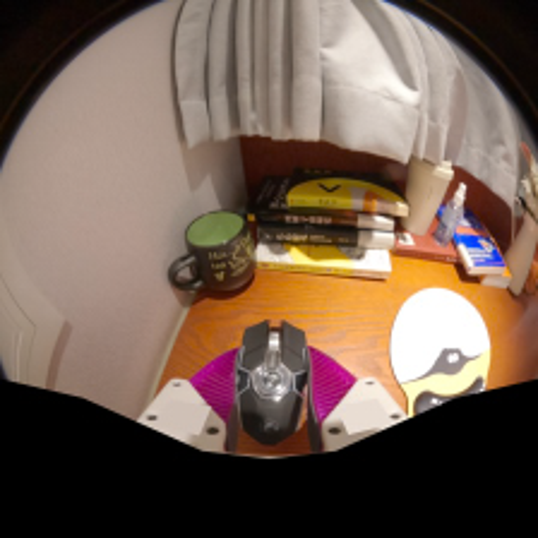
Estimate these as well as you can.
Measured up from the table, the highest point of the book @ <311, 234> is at 5cm.
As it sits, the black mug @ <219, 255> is 10cm tall.
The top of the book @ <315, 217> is 7cm above the table.
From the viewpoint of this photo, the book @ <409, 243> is 32cm away.
